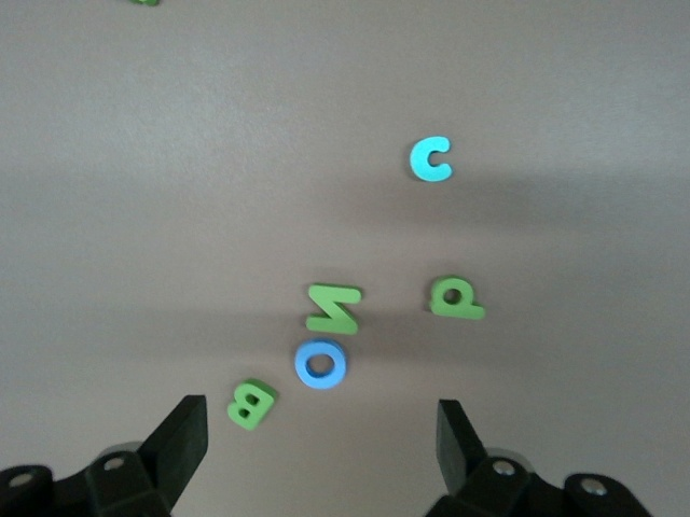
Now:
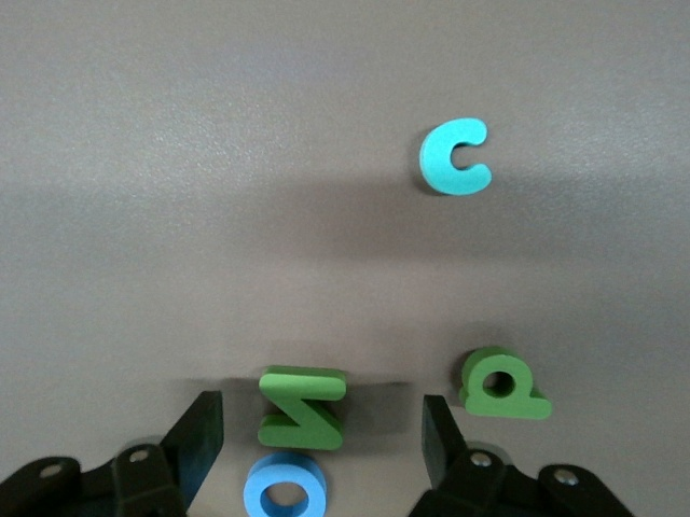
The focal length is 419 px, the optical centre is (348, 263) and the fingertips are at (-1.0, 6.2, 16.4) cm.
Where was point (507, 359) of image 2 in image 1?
[458, 281]
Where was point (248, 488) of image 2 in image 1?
[298, 357]
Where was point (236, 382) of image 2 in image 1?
[292, 291]
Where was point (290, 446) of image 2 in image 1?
[325, 331]
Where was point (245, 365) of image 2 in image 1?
[297, 280]
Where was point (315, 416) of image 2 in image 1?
[341, 312]
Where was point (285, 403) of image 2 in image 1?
[322, 303]
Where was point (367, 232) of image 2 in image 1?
[376, 201]
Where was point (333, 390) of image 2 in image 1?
[353, 296]
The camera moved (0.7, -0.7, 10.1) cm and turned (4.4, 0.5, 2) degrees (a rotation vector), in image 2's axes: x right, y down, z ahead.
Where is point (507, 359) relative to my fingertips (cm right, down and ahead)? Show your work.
Match in image 1: (458, 281)
Lens distortion: small
With the camera's turn undone = (458, 281) rotated by (-4.4, -0.5, -2) degrees = (456, 310)
Disparity in x = 456 - 507 = -51 px
Pixels from centre = 456 - 348 = 108 px
Depth = (focal length · move right - pixels from centre · move ahead) / disparity = (419 · 0.7 - 108 · 10.1) / (-51) = (293.3 - 1090.8) / (-51) = -797.5 / (-51) = 15.6 cm
Right of the camera = (x - centre x) · depth / focal length = (507 - 348) · 15.6 / 419 = 5.9 cm
Down from the camera = (y - centre y) · depth / focal length = (359 - 263) · 15.6 / 419 = 3.6 cm
From the fingertips = (right, down, depth) - fingertips = (5.9, 3.6, 15.6) - (-1.0, 6.2, 16.4) = (6.9, -2.6, -0.8) cm
Between the fingers? no
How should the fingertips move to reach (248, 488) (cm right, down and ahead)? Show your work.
Match in image 1: (298, 357)
Lens distortion: small
With the camera's turn undone = (298, 357) rotated by (-4.4, -0.5, -2) degrees = (297, 393)
Disparity in y = 393 - 488 = -95 px
Pixels from centre = 393 - 263 = 130 px
Depth = (focal length · move down - pixels from centre · move ahead) / disparity = (419 · (-0.7) - 130 · 10.1) / (-95) = (-293.3 - 1313) / (-95) = -1606.3 / (-95) = 16.9 cm
Right of the camera = (x - centre x) · depth / focal length = (248 - 348) · 16.9 / 419 = -4.0 cm
Down from the camera = (y - centre y) · depth / focal length = (488 - 263) · 16.9 / 419 = 9.1 cm
From the fingertips = (right, down, depth) - fingertips = (-4.0, 9.1, 16.9) - (-1.0, 6.2, 16.4) = (-3.0, 2.9, 0.5) cm
Between the fingers? no
